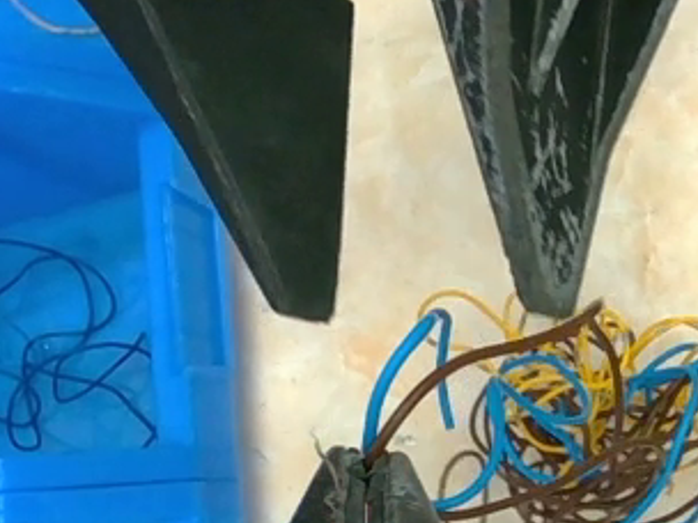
- distance camera to the point at [324, 294]: 19 cm
- viewer distance to the point at [476, 446]: 36 cm
- viewer distance to the point at [8, 118]: 38 cm
